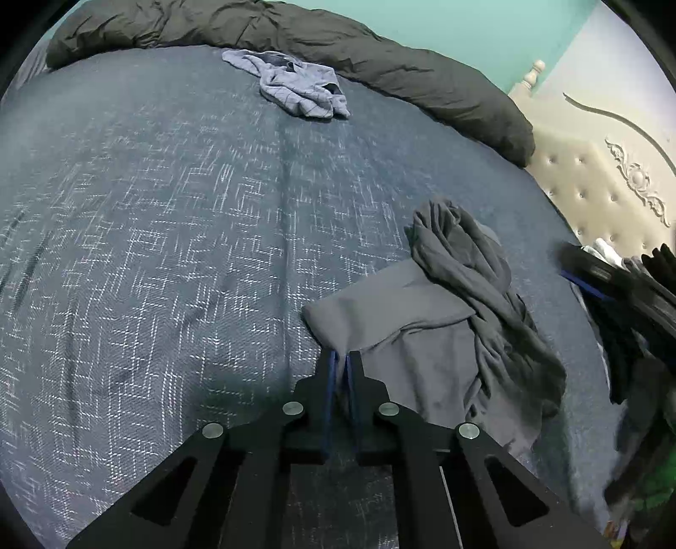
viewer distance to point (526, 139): 0.667 meters.
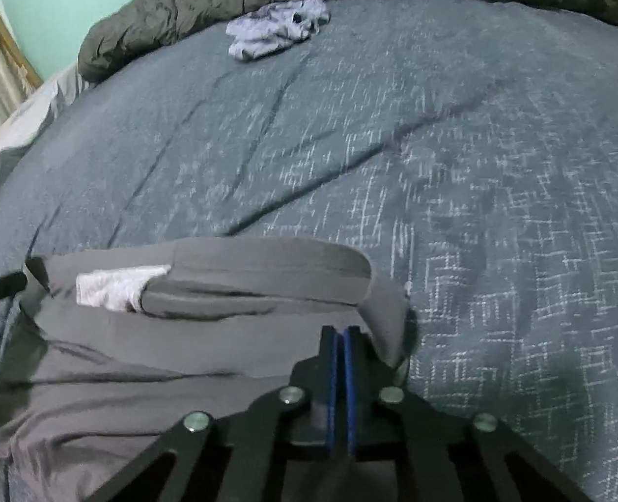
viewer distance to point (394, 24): 0.356 meters.
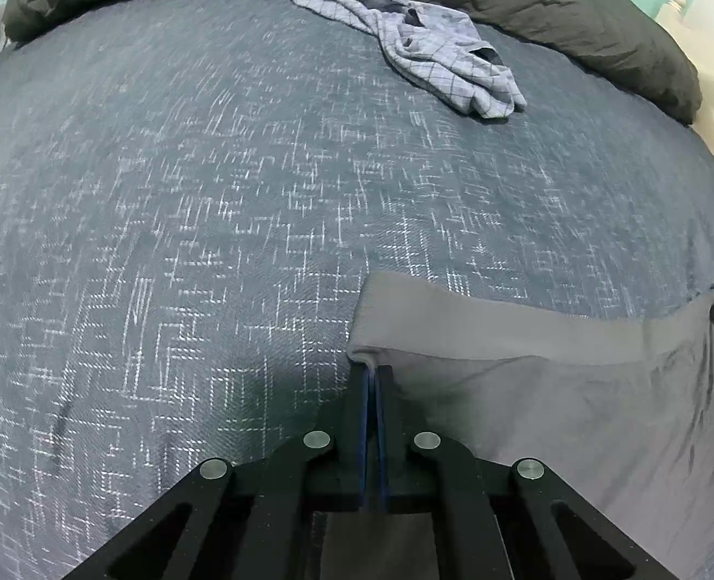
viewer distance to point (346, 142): 0.194 meters.
